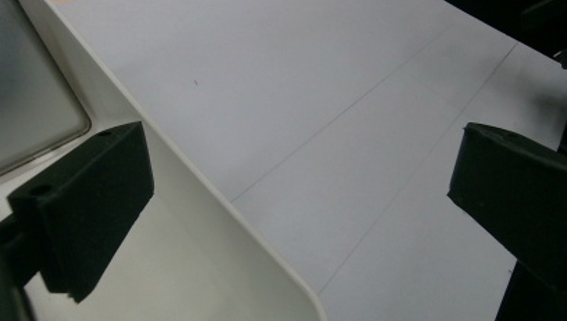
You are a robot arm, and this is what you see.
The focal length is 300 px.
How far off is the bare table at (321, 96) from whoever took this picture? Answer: 324mm.
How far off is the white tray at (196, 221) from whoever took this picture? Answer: 182mm.
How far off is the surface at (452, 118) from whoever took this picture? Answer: 350mm.
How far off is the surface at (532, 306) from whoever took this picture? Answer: 238mm.
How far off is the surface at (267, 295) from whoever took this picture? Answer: 154mm.
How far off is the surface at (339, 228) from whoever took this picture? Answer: 243mm.
